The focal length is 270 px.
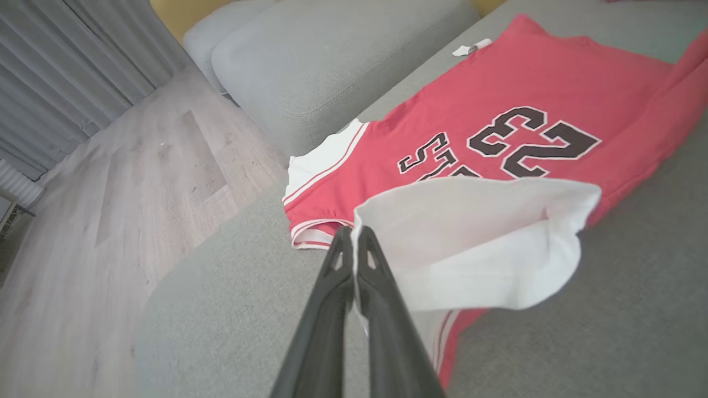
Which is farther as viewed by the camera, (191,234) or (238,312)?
(191,234)

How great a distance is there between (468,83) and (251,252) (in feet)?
1.14

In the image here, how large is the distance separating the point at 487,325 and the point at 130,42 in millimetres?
3803

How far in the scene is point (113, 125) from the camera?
8.741 ft

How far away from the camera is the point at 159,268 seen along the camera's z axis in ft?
3.29

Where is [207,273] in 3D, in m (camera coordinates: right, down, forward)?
(-0.188, 0.081, 0.345)

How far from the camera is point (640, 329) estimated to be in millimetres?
164

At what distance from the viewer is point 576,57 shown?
0.30 meters

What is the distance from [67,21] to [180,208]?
8.909 feet

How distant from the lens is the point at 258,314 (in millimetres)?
272

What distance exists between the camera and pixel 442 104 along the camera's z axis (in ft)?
1.12

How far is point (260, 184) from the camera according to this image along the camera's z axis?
107.4cm

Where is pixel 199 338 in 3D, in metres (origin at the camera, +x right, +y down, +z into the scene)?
(-0.167, 0.139, 0.289)

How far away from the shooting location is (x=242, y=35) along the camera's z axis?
3.605 feet

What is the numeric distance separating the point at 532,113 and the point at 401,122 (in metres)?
0.15

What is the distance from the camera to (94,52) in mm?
2472

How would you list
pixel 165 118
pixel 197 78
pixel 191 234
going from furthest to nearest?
pixel 197 78, pixel 165 118, pixel 191 234

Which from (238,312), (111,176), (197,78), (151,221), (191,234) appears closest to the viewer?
(238,312)

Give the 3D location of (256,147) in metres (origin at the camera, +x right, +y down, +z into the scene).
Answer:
(-0.456, -0.299, 1.271)

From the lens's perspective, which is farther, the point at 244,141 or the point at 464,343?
the point at 244,141

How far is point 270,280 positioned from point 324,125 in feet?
1.29

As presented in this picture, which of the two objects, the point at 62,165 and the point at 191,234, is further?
the point at 62,165

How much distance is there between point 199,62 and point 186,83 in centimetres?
124.0
